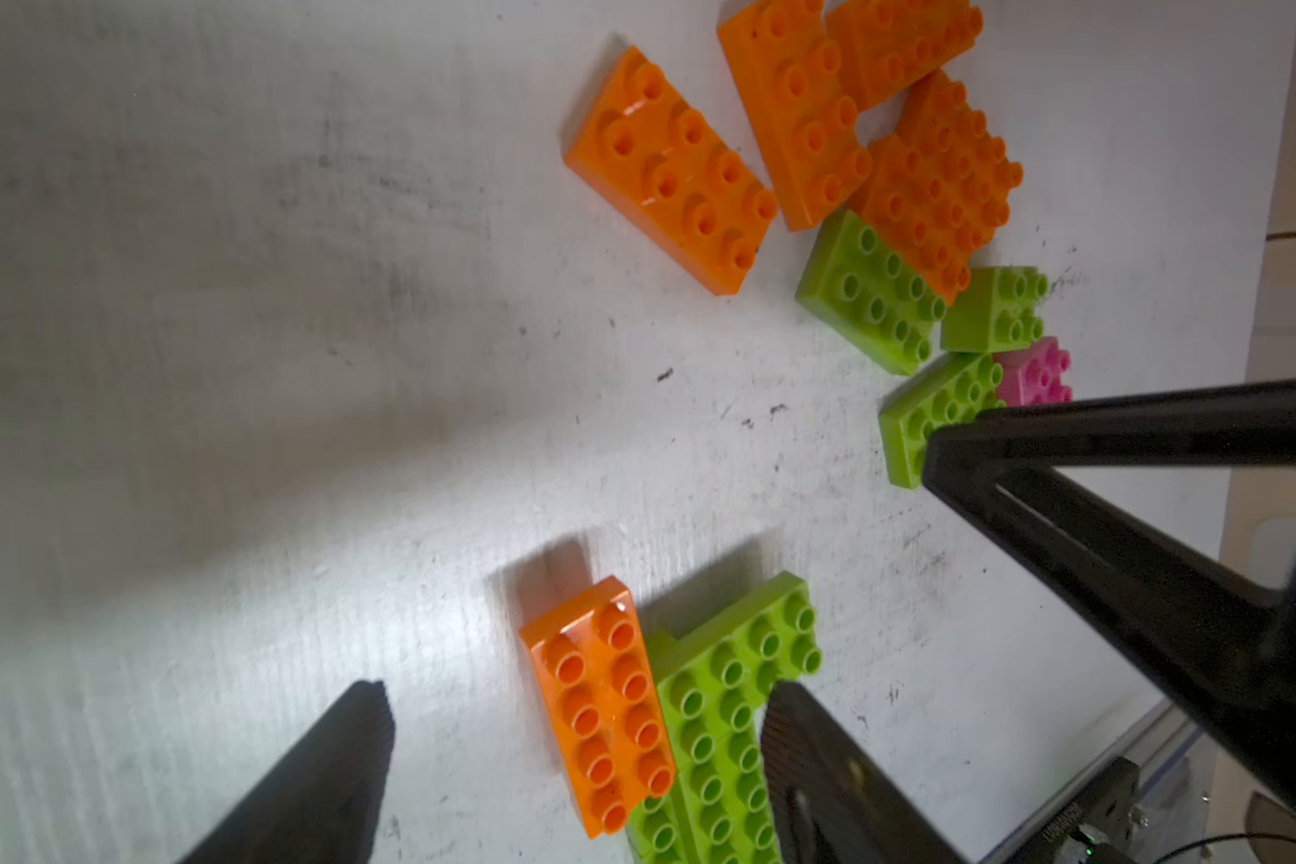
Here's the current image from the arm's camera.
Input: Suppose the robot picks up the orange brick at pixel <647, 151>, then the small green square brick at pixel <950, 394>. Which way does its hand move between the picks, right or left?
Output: right
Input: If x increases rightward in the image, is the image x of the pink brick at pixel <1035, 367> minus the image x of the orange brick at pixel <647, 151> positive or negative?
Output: positive
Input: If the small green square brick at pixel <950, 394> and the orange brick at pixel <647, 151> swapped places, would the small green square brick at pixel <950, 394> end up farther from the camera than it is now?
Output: no
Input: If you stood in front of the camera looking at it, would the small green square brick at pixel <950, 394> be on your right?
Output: no
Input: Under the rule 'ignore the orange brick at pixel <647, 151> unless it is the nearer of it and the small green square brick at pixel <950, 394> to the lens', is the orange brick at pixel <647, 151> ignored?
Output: no
